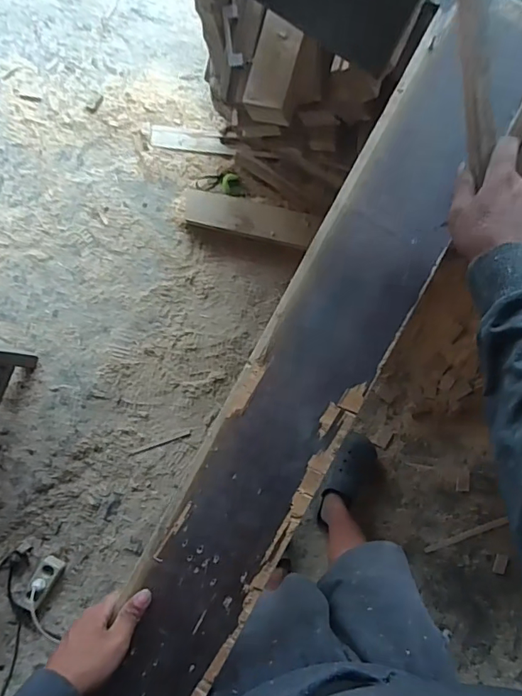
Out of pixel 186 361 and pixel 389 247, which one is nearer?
pixel 389 247

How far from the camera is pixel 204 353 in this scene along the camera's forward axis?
1498 mm

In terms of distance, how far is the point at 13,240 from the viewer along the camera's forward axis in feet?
5.28

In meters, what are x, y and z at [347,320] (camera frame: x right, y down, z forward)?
(0.104, -0.025, 0.553)

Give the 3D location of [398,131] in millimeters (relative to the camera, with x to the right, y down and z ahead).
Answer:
(164, -238, 582)

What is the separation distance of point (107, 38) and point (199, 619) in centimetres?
172.2

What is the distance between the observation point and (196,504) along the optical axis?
1.739 feet

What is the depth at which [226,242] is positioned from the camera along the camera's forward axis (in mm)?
1540

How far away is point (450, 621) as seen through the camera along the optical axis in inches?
51.06

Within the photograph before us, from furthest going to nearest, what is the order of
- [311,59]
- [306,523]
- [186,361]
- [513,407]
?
[186,361]
[306,523]
[311,59]
[513,407]

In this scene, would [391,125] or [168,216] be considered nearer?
[391,125]

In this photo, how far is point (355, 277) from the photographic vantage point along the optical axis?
56.0 centimetres

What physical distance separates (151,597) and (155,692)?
107mm

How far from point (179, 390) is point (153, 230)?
47.8 cm

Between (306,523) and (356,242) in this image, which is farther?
(306,523)

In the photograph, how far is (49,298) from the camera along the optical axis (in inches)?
61.83

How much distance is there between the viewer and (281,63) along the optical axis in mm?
1091

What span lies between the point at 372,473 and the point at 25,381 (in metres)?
1.08

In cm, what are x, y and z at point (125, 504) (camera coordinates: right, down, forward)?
(-41.1, 50.6, 149.2)

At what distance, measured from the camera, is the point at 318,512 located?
1.35 metres

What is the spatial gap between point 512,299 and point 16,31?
1.82 meters

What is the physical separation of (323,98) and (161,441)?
100.5 centimetres

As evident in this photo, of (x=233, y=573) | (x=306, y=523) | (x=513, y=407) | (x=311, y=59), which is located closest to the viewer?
(x=513, y=407)
